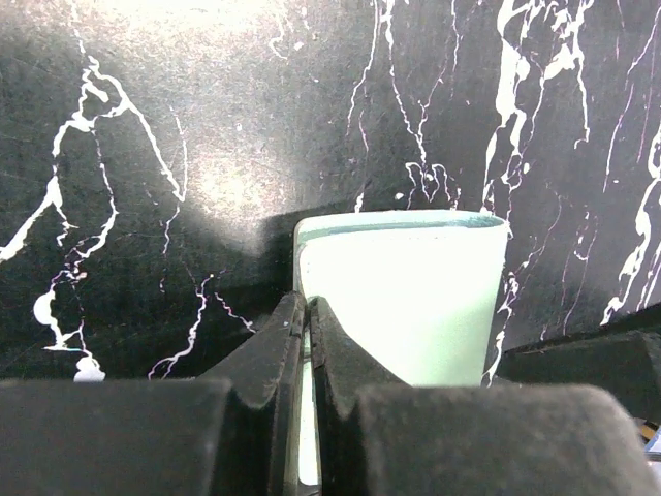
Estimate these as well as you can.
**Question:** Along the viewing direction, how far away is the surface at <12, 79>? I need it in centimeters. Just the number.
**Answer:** 9.8

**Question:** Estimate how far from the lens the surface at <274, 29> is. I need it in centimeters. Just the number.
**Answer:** 12.5

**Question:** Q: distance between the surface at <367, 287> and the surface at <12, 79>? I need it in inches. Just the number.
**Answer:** 4.4

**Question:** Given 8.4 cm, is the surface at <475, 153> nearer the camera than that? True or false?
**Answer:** false

